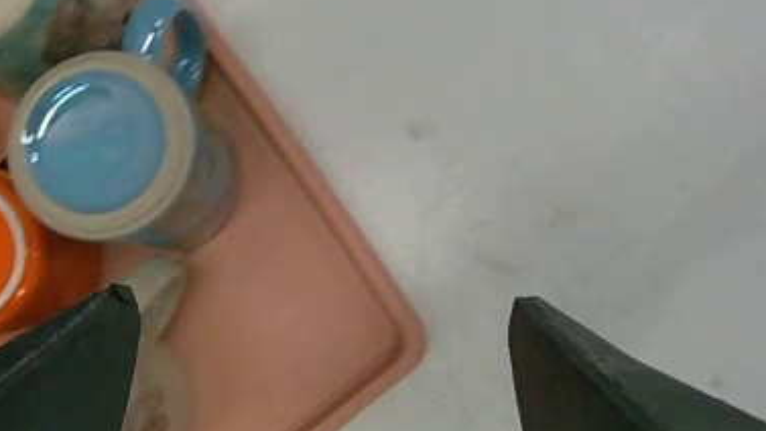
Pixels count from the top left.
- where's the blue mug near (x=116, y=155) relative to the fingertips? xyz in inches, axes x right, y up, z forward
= (-3.7, 1.8, 7.7)
